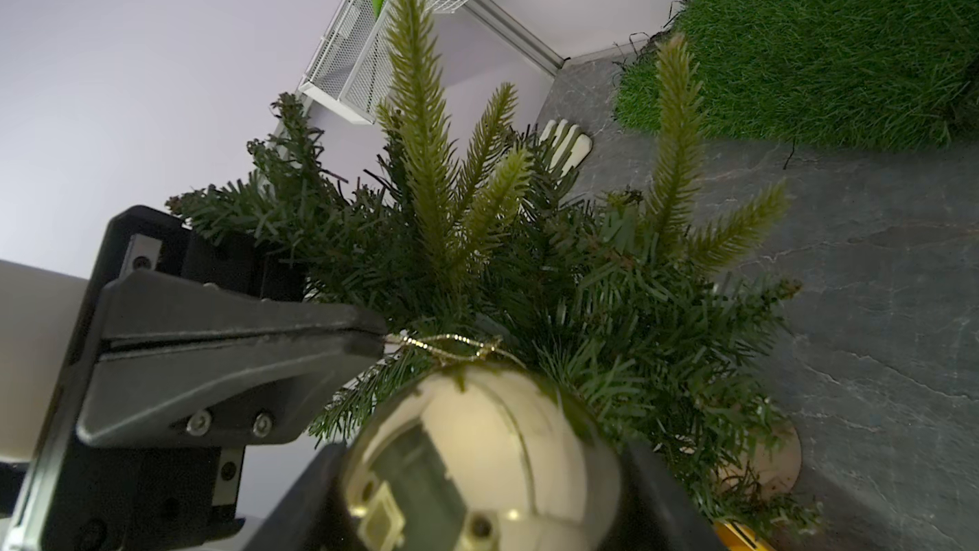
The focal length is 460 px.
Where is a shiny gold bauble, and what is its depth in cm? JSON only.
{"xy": [485, 535], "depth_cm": 6.6}
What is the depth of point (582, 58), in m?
0.80
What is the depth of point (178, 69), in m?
0.70
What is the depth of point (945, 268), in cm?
29.8
